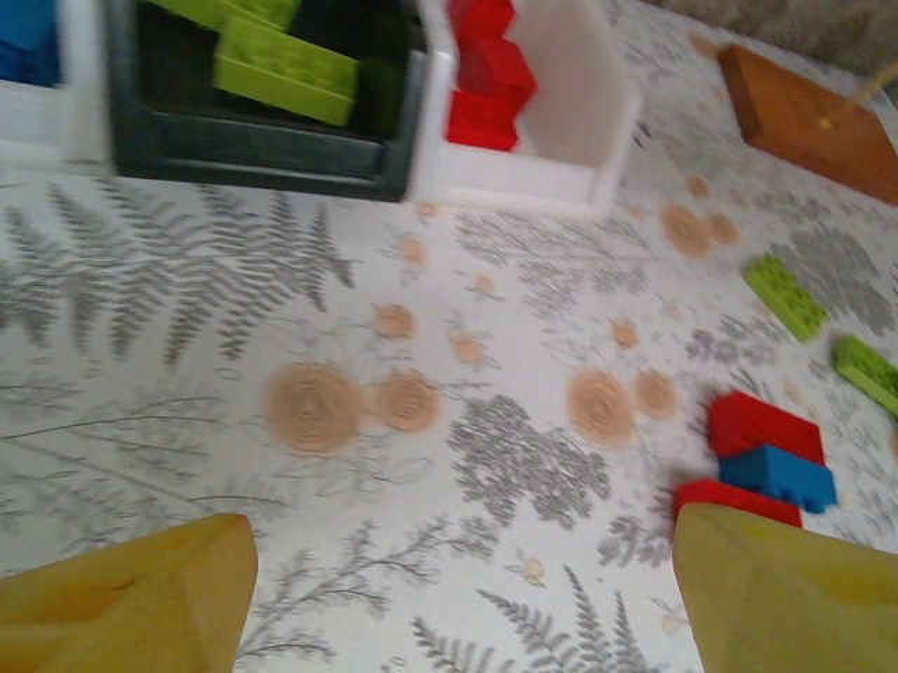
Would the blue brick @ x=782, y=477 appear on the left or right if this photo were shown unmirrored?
right
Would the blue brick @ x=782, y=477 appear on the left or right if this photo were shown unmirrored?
right
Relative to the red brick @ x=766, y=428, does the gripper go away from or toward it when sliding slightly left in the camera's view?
away from
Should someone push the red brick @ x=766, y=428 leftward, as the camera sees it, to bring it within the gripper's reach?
yes
